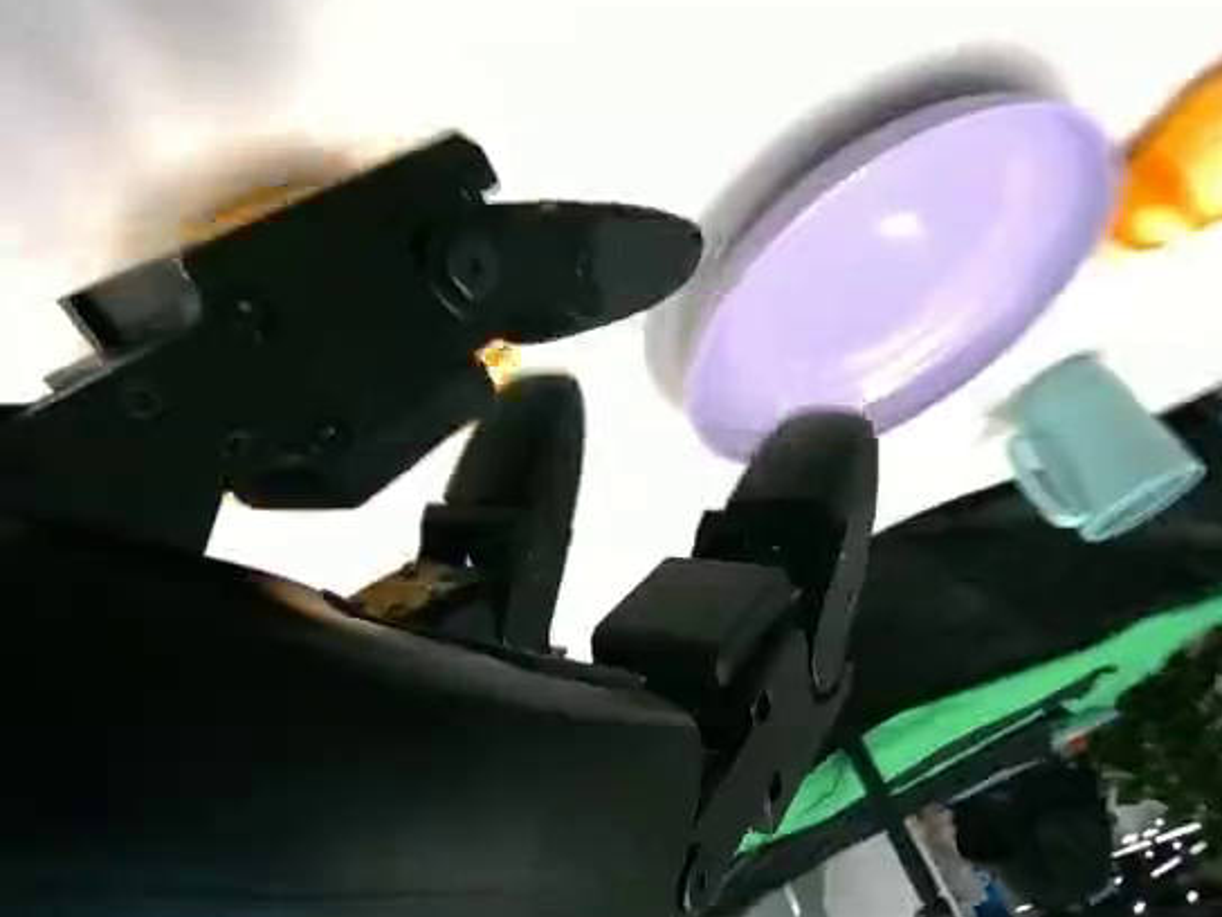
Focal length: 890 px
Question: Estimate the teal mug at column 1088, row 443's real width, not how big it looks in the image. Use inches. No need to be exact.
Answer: The teal mug at column 1088, row 443: about 5 in.

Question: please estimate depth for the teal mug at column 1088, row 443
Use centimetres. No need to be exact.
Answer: 53 cm.

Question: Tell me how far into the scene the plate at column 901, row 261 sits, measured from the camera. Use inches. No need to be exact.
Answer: Its depth is about 14 in.

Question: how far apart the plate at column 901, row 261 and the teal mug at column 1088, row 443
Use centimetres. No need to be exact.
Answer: The distance is about 23 cm.

